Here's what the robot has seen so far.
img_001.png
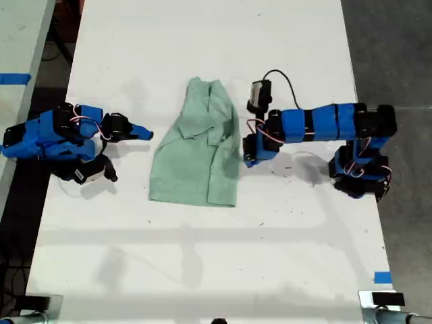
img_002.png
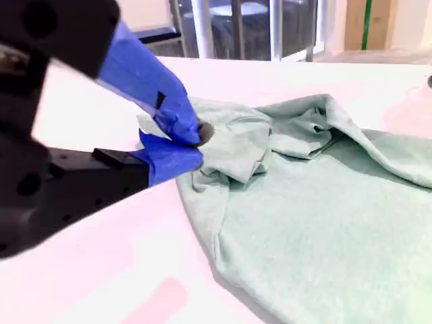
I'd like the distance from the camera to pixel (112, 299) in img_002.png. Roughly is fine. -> 7 in.
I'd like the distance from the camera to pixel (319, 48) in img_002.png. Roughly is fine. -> 113 in.
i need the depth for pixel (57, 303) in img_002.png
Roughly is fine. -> 7 in.
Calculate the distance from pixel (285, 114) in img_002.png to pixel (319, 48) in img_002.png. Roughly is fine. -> 116 in.
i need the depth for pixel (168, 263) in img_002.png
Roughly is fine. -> 8 in.
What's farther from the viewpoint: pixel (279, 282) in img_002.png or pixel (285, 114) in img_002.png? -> Pixel (285, 114) in img_002.png.
